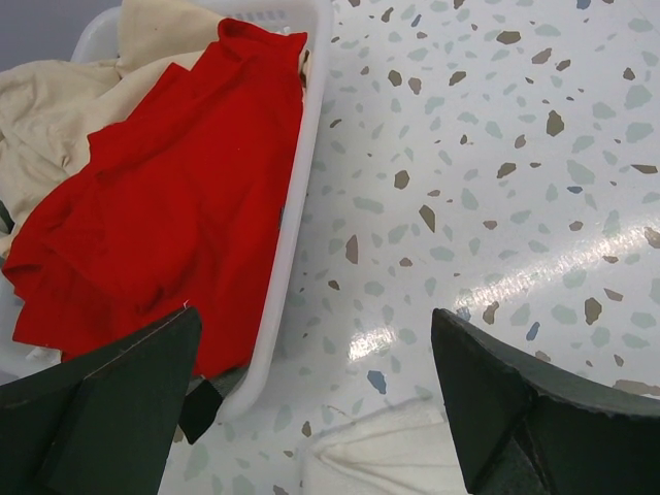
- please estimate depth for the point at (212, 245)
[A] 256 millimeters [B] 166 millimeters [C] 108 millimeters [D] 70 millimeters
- A
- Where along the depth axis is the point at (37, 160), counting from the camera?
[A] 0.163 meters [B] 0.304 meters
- B
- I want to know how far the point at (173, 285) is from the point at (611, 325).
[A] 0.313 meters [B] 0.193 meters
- A
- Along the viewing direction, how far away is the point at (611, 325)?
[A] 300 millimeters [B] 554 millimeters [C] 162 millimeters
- A
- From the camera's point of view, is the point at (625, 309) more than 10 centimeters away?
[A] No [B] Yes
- B
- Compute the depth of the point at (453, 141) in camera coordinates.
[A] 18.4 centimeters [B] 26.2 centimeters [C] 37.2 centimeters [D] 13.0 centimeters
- C
